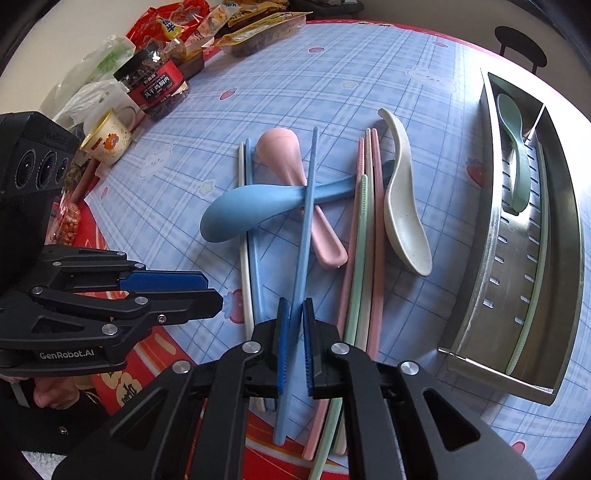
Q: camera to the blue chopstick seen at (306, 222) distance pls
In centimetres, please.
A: Maybe 13.8 cm.
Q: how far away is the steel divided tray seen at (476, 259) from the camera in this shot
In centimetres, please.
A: Depth: 10.2 cm.
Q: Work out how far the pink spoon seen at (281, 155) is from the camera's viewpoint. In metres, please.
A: Estimated at 0.163 m.
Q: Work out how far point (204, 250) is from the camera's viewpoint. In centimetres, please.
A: It's 17.3 cm away.
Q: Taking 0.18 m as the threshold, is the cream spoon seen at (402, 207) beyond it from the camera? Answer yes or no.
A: no
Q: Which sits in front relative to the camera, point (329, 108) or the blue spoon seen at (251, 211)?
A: It's the blue spoon seen at (251, 211).
